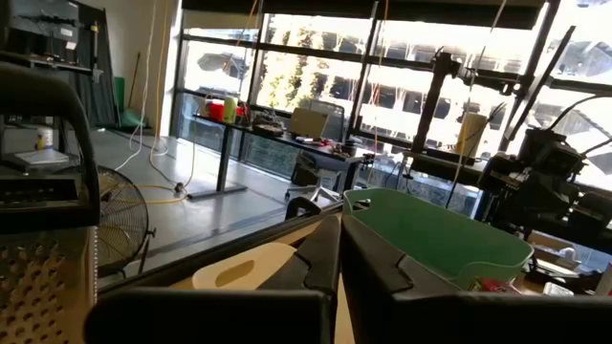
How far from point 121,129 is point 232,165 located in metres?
1.528

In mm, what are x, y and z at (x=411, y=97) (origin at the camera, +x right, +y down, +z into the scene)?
(1026, -770, 3082)

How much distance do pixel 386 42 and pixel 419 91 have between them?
1.966 feet

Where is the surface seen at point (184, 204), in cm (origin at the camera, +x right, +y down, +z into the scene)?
(-109.3, 26.2, 270.9)

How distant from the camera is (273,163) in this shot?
391.1 cm

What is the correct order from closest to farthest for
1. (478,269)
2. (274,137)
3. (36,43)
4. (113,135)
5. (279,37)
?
(478,269) → (274,137) → (36,43) → (279,37) → (113,135)

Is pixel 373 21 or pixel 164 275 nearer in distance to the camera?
pixel 164 275

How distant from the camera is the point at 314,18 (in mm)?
3394

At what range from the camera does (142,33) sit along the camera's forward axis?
3848mm

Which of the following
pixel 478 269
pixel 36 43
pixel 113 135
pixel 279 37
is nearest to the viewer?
pixel 478 269

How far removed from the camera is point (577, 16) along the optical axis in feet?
7.983

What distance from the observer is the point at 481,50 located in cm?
275.5

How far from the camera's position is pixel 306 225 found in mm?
661

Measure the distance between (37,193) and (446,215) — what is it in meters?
0.573

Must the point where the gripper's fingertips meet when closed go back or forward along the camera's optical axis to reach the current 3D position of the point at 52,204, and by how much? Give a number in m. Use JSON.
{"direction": "forward", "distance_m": 0.053}

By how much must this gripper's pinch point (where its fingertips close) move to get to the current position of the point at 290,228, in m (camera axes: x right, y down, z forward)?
(-0.047, 0.087, 0.503)

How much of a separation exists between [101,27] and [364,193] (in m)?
4.249

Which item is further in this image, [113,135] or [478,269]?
[113,135]

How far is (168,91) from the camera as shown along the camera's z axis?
420.7cm

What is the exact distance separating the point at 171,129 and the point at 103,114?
85.8cm

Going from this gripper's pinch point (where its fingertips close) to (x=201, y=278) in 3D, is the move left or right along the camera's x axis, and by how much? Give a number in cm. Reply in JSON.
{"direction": "left", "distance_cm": 11.3}

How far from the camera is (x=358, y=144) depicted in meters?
3.350

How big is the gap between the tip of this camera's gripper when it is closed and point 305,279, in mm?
49

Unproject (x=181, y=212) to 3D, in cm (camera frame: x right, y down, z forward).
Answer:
(-105.7, 31.1, 255.9)

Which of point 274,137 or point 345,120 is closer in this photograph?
point 274,137

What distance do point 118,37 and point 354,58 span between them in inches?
112.05

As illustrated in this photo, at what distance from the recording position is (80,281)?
182mm
